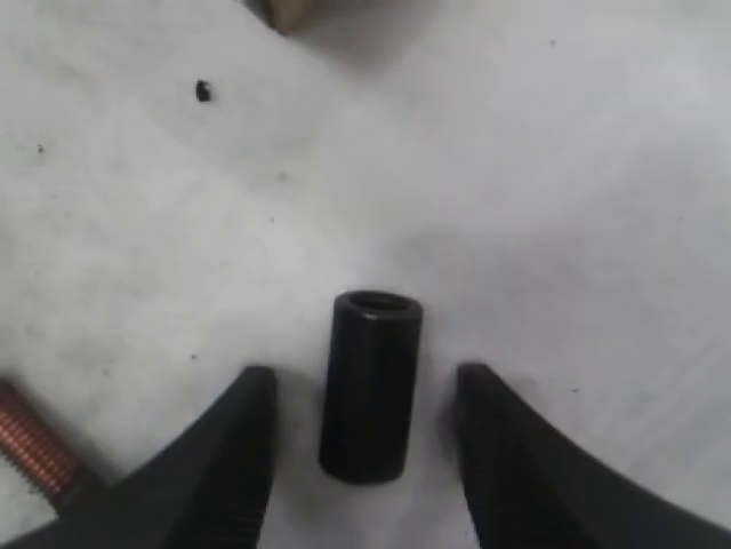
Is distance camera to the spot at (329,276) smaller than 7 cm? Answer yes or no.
No.

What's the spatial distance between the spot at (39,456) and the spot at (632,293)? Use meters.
The distance is about 0.128 m.

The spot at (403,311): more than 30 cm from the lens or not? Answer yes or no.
No.

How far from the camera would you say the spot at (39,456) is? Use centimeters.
Roughly 11.5 cm.

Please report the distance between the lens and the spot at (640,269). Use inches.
It's about 4.7 in away.

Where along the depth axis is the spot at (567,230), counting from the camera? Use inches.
It's roughly 4.6 in from the lens.

